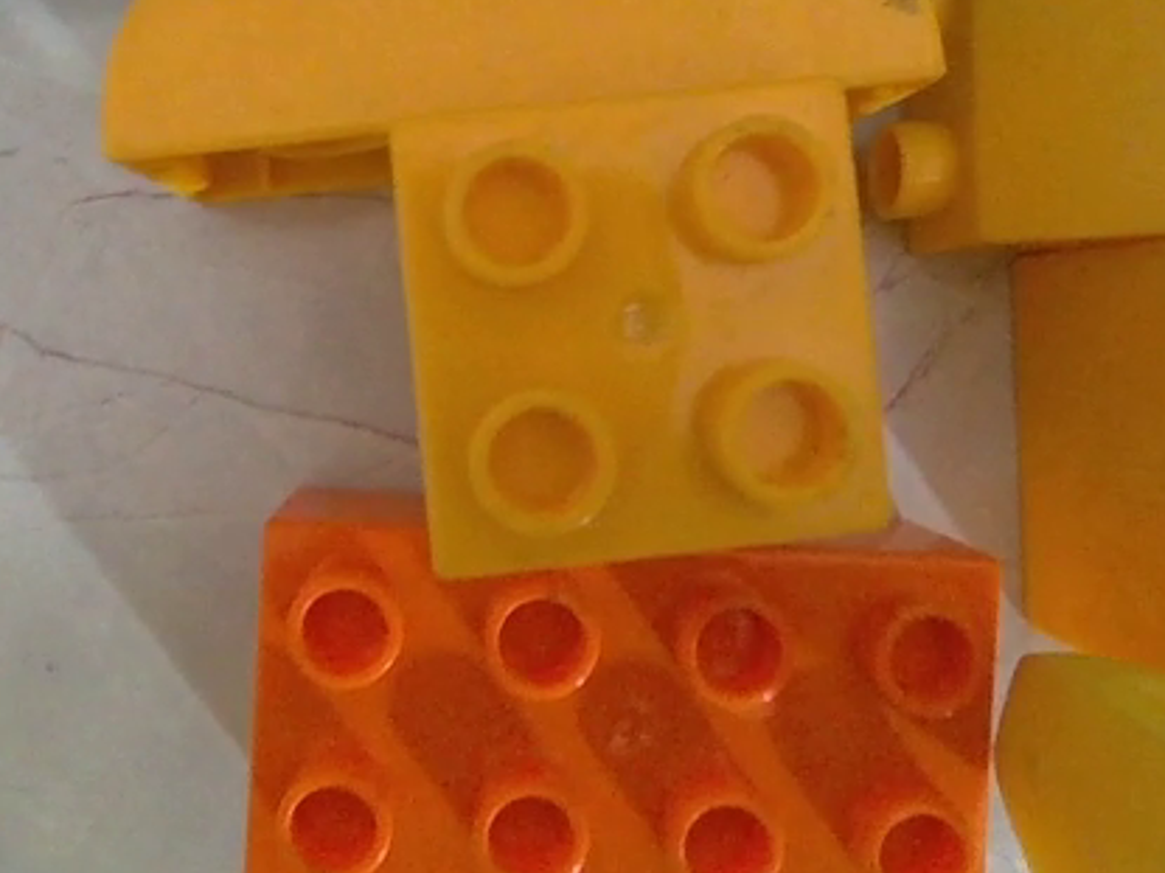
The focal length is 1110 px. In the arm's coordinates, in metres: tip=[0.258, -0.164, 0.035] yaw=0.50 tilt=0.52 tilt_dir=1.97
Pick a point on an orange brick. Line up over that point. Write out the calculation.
Orange brick: at (624, 708)
Going straight down, the gripper lands at: (476, 718)
Error right in the picture ≈ 0.013 m
Error up in the picture ≈ 0.001 m
Picture right, in the arm's axes = (cos(yaw), sin(yaw)) = (cos(0.50), sin(0.50)) = (0.878, 0.479)
Picture up, in the arm's axes = (-sin(yaw), cos(yaw)) = (-0.479, 0.878)
Move = error right × picture right + error up × picture up = 0.013 × (0.878, 0.479) + 0.001 × (-0.479, 0.878) = (0.011, 0.007) m
Goal = tip + move = (0.258, -0.164) + (0.011, 0.007) = (0.269, -0.157) m
Distance to move = √(0.011² + 0.007²) = 0.013 m
Lined up before moving (within 0.02 m)? 0.013 < 0.02, so yes
